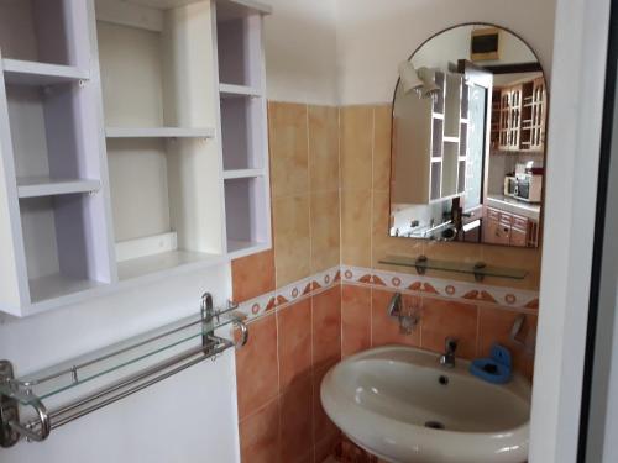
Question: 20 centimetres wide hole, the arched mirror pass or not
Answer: No.

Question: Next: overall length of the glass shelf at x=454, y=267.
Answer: I make the glass shelf at x=454, y=267 about 46 centimetres.

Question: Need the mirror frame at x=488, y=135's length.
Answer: It measures roughly 64 centimetres.

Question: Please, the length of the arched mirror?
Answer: It comes to about 66 centimetres.

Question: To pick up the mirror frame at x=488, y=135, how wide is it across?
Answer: My estimate is 45 centimetres.

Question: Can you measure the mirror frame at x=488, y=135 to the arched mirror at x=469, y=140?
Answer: Roughly 6 centimetres.

